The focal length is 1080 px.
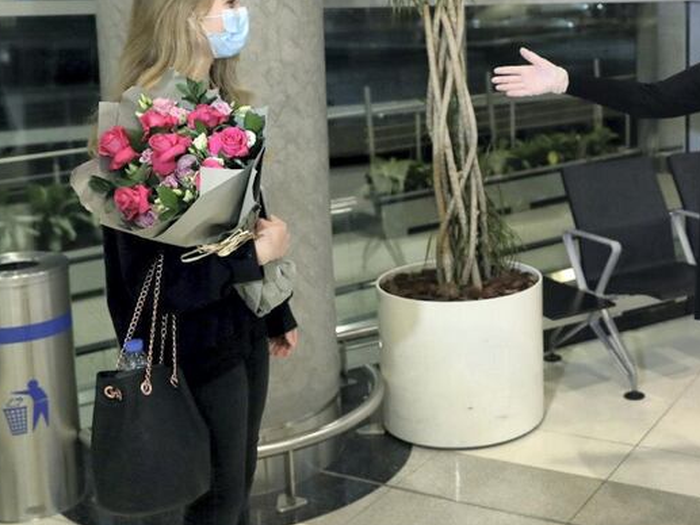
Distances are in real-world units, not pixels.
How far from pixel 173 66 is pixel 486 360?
226cm

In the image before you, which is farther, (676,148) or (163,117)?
(676,148)

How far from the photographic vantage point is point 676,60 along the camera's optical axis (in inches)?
275

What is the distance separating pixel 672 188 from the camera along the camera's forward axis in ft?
23.8

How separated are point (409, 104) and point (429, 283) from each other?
169 cm

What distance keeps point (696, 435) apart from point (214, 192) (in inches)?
113

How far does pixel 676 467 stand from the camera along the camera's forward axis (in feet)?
13.1

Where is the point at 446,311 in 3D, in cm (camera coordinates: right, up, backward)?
(37, -19, -416)

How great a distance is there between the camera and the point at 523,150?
21.5 feet

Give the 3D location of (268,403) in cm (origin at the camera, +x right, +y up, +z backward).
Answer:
(-31, -54, -414)

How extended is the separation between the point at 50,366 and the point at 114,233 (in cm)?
174

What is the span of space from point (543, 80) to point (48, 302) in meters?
1.90

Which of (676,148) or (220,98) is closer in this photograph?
(220,98)

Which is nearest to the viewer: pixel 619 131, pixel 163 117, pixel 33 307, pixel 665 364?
pixel 163 117

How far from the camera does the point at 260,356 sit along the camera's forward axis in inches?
96.8

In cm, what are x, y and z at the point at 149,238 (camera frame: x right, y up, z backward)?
(-40, 5, -217)

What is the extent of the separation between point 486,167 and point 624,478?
2.33 m

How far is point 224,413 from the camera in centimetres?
235

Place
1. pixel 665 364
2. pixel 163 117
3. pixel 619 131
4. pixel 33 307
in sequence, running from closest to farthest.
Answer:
pixel 163 117 < pixel 33 307 < pixel 665 364 < pixel 619 131

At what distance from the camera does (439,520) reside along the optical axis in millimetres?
3688

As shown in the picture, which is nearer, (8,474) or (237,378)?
(237,378)

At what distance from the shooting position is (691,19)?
683 cm

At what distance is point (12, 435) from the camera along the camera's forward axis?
3.86m
